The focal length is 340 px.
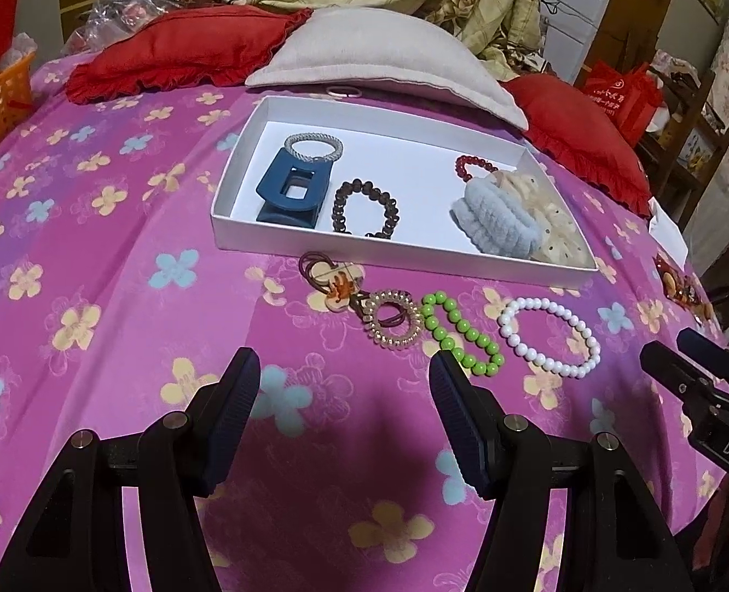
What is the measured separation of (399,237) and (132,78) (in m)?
0.466

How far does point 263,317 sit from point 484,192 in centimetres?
19.9

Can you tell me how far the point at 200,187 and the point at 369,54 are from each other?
0.994ft

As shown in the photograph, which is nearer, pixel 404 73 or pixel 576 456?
pixel 576 456

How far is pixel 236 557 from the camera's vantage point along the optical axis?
0.124 meters

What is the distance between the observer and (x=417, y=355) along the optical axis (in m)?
0.214

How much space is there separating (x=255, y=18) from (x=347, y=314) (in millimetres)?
506

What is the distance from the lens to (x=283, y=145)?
313 mm

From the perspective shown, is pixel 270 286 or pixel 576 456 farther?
pixel 270 286

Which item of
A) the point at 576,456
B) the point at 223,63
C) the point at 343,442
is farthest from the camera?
the point at 223,63

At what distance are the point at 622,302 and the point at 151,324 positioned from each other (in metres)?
0.435

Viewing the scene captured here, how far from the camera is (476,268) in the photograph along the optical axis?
251mm

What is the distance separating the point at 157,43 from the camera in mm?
329

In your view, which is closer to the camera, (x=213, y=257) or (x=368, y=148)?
(x=213, y=257)

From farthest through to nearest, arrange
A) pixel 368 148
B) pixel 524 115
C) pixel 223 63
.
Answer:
pixel 524 115, pixel 223 63, pixel 368 148

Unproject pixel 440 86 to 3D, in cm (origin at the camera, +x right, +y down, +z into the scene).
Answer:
(11.0, -28.6, 39.2)

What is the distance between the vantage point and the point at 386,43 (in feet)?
1.228

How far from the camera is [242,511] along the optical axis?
13.9 cm

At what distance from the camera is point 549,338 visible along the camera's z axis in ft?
0.806

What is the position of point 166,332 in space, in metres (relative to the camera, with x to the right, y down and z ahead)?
(-0.121, 0.024, 0.182)

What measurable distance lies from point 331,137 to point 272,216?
136 millimetres

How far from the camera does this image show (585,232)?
1.153 ft

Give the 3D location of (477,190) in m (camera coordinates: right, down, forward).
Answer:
(0.096, -0.087, 0.264)
